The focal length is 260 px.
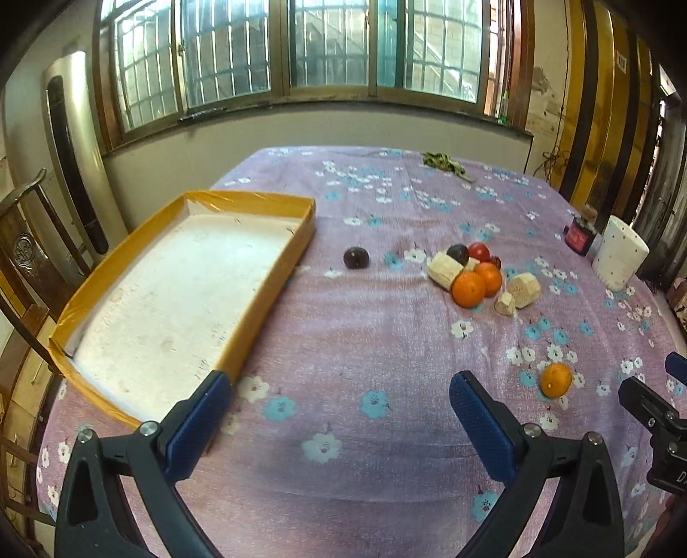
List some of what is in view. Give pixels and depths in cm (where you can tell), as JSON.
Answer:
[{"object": "wooden chair", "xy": [25, 253]}, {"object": "yellow tray", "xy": [275, 292], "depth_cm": 23.7}]

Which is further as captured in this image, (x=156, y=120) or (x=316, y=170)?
(x=156, y=120)

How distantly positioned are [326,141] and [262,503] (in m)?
1.389

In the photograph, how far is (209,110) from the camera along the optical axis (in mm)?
1032

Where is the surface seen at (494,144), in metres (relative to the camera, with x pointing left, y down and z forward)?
(-0.832, -0.809, 1.059)

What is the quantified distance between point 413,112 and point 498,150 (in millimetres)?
513

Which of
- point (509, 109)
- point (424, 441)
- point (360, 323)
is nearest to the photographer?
point (424, 441)

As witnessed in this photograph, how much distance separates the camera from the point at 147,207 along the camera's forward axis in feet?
4.703

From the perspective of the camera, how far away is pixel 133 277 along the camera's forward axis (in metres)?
0.266

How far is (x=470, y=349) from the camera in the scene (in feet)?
0.681

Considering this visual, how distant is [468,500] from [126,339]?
0.331 m

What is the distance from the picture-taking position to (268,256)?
0.302 metres

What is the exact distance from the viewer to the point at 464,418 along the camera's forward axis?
9.0 cm

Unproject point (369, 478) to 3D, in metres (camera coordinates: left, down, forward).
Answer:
(-0.020, 0.120, 0.143)

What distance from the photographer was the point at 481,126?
1007mm

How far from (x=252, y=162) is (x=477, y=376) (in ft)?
2.109

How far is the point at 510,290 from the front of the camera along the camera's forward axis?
246mm

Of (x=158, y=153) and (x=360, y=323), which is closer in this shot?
(x=360, y=323)
